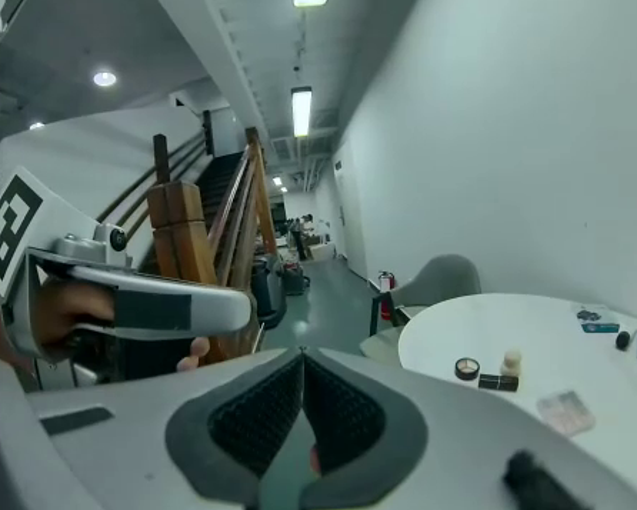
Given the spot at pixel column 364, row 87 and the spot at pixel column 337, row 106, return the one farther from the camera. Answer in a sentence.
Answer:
The more distant is the spot at pixel column 337, row 106.
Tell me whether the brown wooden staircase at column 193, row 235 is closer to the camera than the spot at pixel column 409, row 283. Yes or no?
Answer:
yes
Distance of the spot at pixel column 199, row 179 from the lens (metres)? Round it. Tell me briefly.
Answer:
Maybe 3.5 metres.
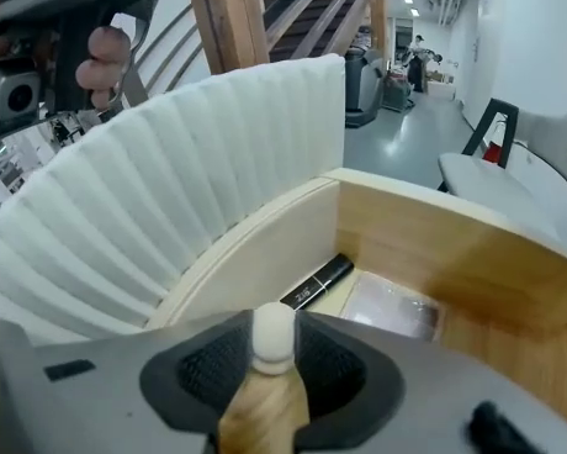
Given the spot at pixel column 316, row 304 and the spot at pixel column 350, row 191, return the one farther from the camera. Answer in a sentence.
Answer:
The more distant is the spot at pixel column 316, row 304.
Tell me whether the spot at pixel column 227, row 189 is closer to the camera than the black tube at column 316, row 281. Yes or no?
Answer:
yes
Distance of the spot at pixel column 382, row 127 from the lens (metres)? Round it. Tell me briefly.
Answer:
Maybe 1.6 metres.
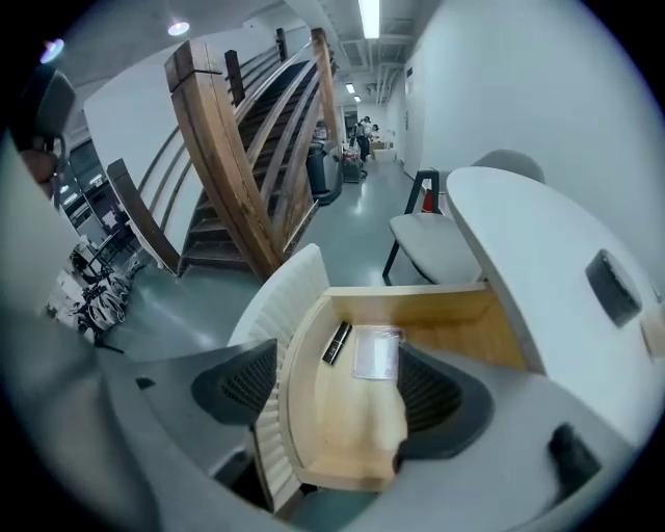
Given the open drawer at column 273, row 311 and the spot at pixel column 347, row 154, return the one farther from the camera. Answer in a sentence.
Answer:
The more distant is the spot at pixel column 347, row 154.
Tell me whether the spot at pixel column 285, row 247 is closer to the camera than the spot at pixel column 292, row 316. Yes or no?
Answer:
no
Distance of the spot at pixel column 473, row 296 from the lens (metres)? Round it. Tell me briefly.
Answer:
Maybe 0.2 metres.
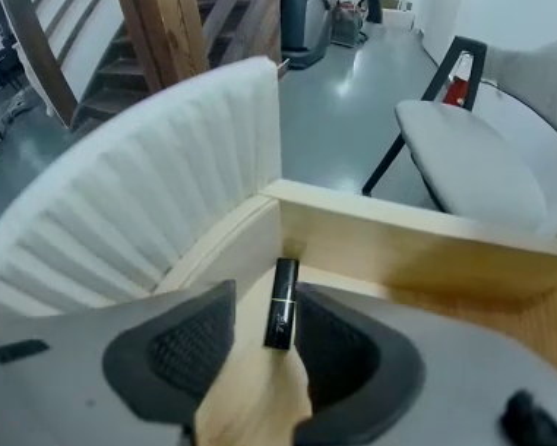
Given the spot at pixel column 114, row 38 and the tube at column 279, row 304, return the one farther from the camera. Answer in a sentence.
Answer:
The more distant is the spot at pixel column 114, row 38.
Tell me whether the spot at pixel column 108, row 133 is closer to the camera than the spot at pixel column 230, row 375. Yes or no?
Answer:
yes
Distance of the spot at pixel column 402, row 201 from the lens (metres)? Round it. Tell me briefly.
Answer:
Maybe 0.9 metres.
